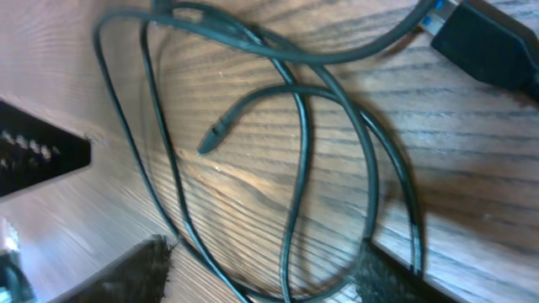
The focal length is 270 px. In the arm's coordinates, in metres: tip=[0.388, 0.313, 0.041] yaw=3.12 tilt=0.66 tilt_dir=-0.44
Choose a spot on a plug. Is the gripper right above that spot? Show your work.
Plug: at (483, 40)
Spot straight below the gripper: (324, 207)
Gap right in the image ≈ 0.054 m
Gap up in the image ≈ 0.069 m
Image right, in the arm's axes = (cos(yaw), sin(yaw)) = (cos(3.12), sin(3.12)) = (-1.000, 0.022)
Image up, in the arm's axes = (-sin(yaw), cos(yaw)) = (-0.022, -1.000)
Move = gap right × image right + gap up × image up = 0.054 × (-1.000, 0.022) + 0.069 × (-0.022, -1.000) = (-0.056, -0.068) m
Goal = tip + move = (0.388, 0.313) + (-0.056, -0.068) = (0.332, 0.245) m
Distance to move = √((-0.056)² + (-0.068)²) = 0.088 m
Lined up (within 0.02 m)? 0.088 ≥ 0.02, so no
